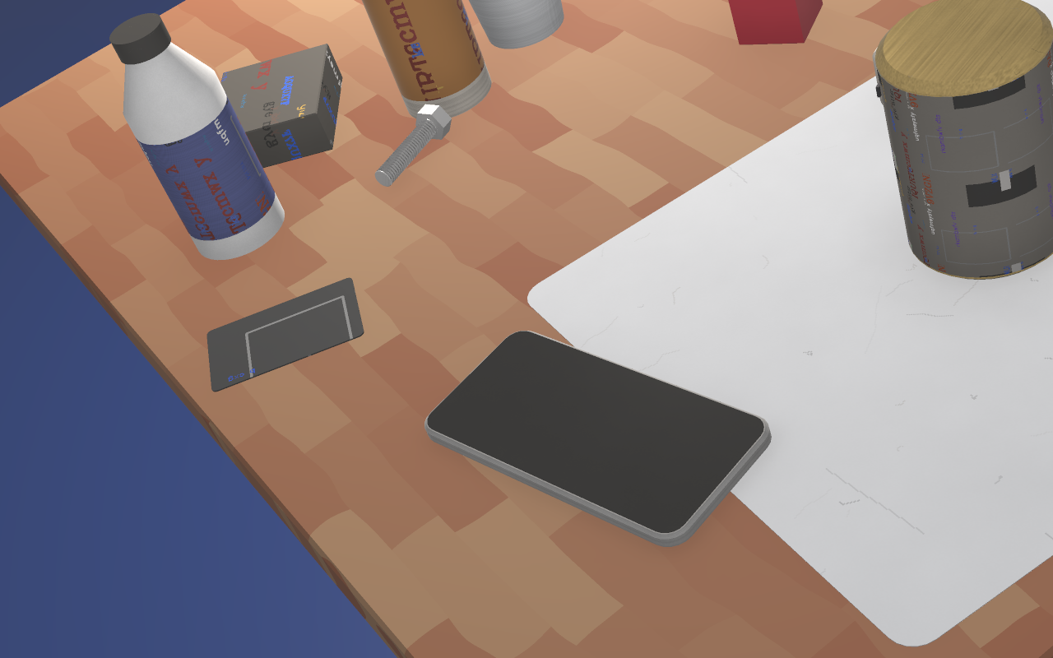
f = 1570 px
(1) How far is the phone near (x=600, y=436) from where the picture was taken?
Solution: 70.4 centimeters.
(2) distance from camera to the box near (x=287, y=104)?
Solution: 97.7 centimeters.
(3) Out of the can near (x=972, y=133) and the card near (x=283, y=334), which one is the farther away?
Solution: The card.
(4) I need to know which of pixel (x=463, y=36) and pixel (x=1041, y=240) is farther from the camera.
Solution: Pixel (x=463, y=36).
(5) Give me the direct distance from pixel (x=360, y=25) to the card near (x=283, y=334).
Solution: 32.2 centimeters.
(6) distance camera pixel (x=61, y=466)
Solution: 193.2 centimeters.
